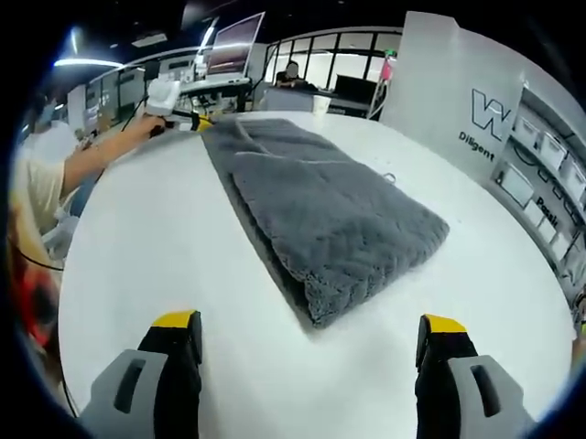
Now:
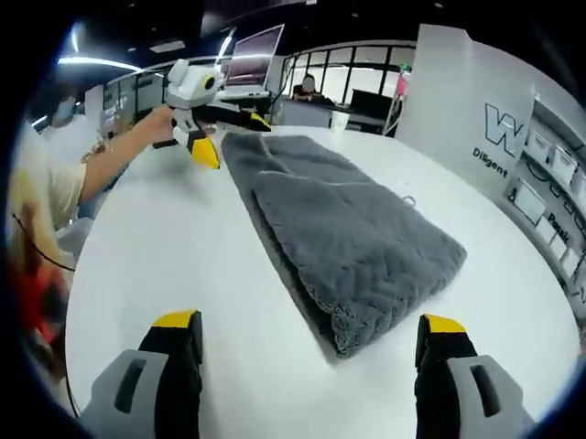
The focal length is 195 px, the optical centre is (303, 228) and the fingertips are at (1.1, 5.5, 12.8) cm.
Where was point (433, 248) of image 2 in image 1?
[414, 222]
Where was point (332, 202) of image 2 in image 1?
[309, 178]
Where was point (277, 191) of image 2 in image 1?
[253, 169]
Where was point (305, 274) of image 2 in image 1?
[278, 245]
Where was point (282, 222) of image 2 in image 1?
[256, 197]
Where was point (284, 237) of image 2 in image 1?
[258, 211]
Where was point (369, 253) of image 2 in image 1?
[345, 225]
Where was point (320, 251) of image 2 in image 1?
[295, 222]
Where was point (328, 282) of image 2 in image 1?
[301, 251]
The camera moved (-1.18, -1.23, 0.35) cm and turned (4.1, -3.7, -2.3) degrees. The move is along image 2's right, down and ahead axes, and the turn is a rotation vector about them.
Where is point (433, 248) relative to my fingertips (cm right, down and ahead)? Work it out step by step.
In image 1: (414, 222)
Lens distortion: too large to triangulate
Depth ≈ 21.3 cm
Right of the camera ≈ 17.0 cm
Down from the camera ≈ 2.6 cm
Offset = (right, down, depth) - fingertips = (17.0, 2.6, 21.3) - (1.1, 5.5, 12.8) = (15.9, -2.9, 8.5) cm
Would the fingertips close on that exact spot? no
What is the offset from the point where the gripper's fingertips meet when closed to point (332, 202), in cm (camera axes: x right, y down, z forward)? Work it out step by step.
In image 1: (309, 178)
Lens distortion: small
Corrected for the turn = (309, 178) rotated by (-4.1, 3.7, 2.3) degrees = (323, 193)
Disparity in x = 323 - 332 = -9 px, too small to triangulate
Depth ≈ 24.5 cm
Right of the camera = (x - centre x) · depth / focal length = (332 - 303) · 24.5 / 195 = 3.6 cm
Down from the camera = (y - centre y) · depth / focal length = (202 - 228) · 24.5 / 195 = -3.3 cm
Offset = (right, down, depth) - fingertips = (3.6, -3.3, 24.5) - (1.1, 5.5, 12.8) = (2.5, -8.8, 11.7) cm
Would the fingertips close on that exact spot? no
